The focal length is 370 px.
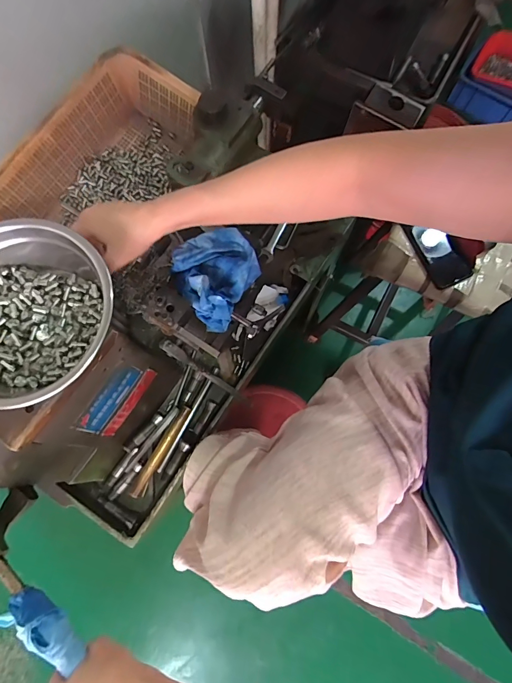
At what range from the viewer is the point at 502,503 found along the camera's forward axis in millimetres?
265

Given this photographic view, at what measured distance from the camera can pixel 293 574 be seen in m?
0.378

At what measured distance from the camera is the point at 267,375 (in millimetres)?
1329

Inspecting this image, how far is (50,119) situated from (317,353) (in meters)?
1.017

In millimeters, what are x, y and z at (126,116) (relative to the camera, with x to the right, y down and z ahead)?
(-255, -441, 719)

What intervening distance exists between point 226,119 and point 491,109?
1.321 meters

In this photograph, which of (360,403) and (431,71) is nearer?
(360,403)

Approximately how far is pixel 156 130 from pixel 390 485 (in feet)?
2.452

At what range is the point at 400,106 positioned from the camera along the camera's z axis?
0.731 m

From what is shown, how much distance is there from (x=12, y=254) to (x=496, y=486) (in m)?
0.484

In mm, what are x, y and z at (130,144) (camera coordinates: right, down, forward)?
(-249, -390, 724)

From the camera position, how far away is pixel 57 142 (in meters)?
0.633

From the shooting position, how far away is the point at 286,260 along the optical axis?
664mm

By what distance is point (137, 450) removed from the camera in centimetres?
61.2

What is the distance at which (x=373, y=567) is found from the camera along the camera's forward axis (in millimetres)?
440

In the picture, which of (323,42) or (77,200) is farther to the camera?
(323,42)

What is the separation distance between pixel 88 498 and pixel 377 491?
0.457m

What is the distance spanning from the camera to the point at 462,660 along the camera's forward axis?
114.9 cm

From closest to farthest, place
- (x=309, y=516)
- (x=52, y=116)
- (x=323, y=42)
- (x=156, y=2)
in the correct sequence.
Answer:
(x=309, y=516) < (x=52, y=116) < (x=323, y=42) < (x=156, y=2)

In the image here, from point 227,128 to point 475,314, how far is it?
1.778 feet

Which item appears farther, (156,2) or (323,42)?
(156,2)

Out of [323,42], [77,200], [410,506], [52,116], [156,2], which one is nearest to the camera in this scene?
[410,506]

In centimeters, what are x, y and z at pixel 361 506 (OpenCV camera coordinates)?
(11.5, 18.0, 40.0)
